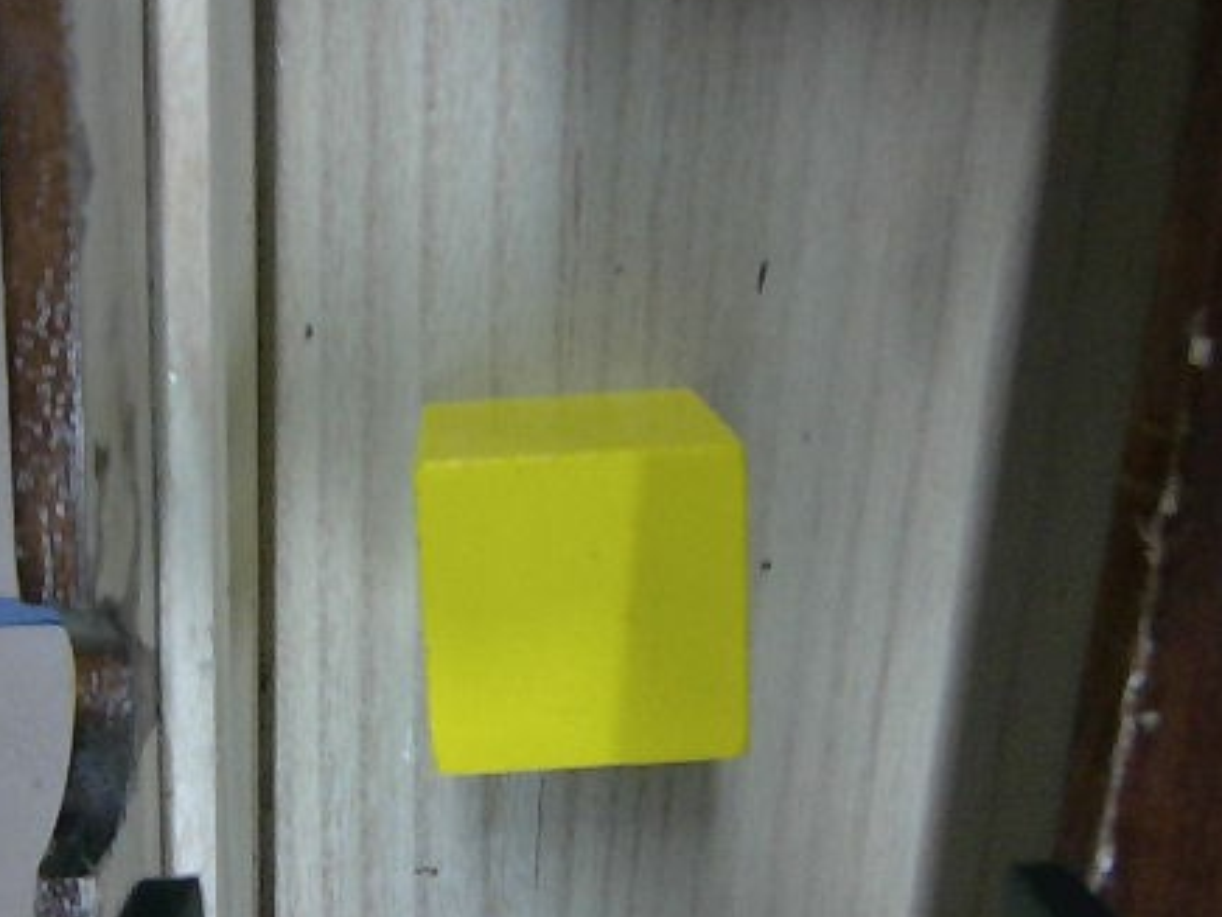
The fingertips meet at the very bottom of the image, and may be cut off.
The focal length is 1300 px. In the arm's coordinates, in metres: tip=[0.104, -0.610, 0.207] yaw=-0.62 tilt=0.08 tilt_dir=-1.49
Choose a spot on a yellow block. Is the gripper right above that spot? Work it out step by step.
Yellow block: pixel (581, 520)
Going straight down, the gripper lands at: (561, 764)
Error right in the picture ≈ 0.003 m
Error up in the picture ≈ 0.039 m
Picture right, in the arm's axes = (cos(yaw), sin(yaw)) = (cos(-0.62), sin(-0.62)) = (0.814, -0.581)
Picture up, in the arm's axes = (-sin(yaw), cos(yaw)) = (0.581, 0.814)
Move = error right × picture right + error up × picture up = 0.003 × (0.814, -0.581) + 0.039 × (0.581, 0.814) = (0.025, 0.030) m
Goal = tip + move = (0.104, -0.610) + (0.025, 0.030) = (0.129, -0.580) m
Distance to move = √(0.025² + 0.030²) = 0.039 m
Lined up (within 0.02 m)? 0.039 ≥ 0.02, so no
